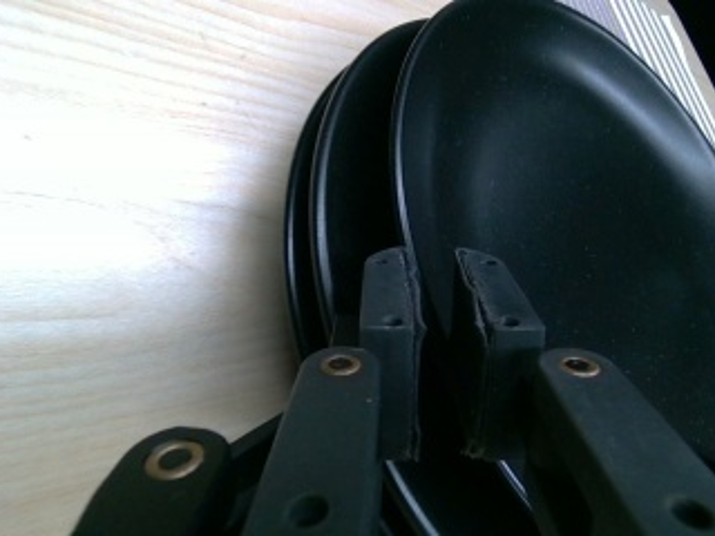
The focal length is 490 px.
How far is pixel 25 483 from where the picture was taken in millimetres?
99

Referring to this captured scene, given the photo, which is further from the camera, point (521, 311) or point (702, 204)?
point (702, 204)

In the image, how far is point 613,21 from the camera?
40.8cm

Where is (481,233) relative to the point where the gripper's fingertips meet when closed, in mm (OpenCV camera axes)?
(26, -20, 55)

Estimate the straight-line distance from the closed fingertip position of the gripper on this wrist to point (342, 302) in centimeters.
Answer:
2.3

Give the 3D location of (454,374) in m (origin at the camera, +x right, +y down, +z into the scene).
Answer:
(0.019, 0.020, 0.092)

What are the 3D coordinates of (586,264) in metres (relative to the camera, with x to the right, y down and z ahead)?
(0.092, -0.001, 0.189)

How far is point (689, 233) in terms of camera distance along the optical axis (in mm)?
213

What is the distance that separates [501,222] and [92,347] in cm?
13.3

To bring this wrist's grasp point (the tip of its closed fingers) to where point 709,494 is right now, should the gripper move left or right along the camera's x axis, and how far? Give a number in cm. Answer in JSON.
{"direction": "right", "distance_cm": 1.7}

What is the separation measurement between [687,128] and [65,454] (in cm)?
27.0

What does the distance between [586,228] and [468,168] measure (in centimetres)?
6.3

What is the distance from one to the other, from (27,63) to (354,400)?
12.5 cm

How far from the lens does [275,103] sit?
6.58 inches

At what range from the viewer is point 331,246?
10.8 centimetres

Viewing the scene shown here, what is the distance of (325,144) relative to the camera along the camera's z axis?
122mm

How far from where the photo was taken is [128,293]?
121mm

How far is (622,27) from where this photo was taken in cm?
41.5

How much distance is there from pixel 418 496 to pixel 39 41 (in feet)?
0.473

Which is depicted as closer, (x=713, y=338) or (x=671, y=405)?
(x=671, y=405)

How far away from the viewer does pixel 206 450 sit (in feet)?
0.200

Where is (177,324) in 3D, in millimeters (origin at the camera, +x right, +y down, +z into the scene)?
(-45, 14, 124)

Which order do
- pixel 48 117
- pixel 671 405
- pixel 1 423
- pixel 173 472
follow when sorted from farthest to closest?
pixel 671 405 → pixel 48 117 → pixel 1 423 → pixel 173 472

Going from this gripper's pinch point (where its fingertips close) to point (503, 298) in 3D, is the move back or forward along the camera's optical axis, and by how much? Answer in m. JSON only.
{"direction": "back", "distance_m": 0.028}

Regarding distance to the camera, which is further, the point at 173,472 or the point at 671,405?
the point at 671,405

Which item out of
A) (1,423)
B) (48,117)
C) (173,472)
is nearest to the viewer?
(173,472)
